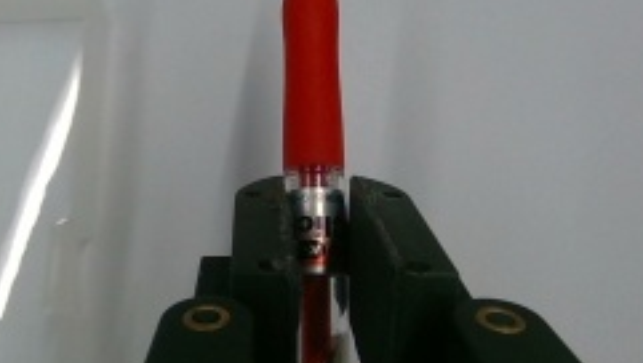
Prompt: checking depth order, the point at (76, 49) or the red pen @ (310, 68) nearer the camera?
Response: The red pen @ (310, 68)

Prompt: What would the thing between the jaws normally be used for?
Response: It's a pen, so it's normally used for writing.

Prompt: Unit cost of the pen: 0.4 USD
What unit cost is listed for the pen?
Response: The listed unit cost is 0.4 USD.

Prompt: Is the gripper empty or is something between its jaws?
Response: Something is between its jaws, a red and clear pen.

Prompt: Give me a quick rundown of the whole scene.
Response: Two dark gripper jaws come up from the bottom edge with a red-gripped, clear-barrelled pen between them. The background is a plain pale grey surface, with a bright streak on the left side.

